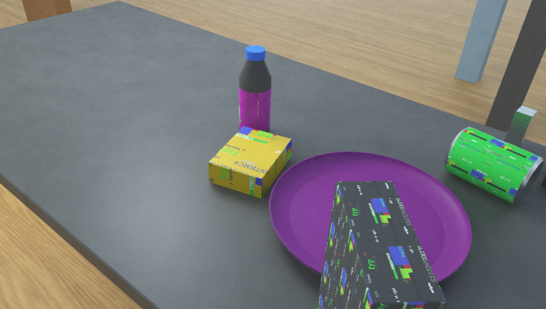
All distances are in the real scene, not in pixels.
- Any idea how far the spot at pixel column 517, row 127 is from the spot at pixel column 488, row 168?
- Around 155 millimetres.
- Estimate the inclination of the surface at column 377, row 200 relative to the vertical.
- Around 90 deg.
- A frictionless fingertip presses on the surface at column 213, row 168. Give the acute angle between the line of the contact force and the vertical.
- Around 90 deg.
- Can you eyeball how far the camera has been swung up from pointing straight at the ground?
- Around 55 deg.
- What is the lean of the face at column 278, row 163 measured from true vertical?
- Around 1 deg.
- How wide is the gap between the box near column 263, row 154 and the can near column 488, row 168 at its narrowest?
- Around 229 millimetres.
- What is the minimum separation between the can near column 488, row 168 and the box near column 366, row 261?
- Around 273 millimetres.
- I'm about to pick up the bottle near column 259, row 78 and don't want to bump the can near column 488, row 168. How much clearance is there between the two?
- Around 279 millimetres.
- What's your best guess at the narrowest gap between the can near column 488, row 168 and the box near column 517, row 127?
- Around 82 millimetres.
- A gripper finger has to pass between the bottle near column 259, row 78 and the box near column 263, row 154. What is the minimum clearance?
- Around 14 millimetres.
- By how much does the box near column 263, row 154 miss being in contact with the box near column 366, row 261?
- Around 184 millimetres.
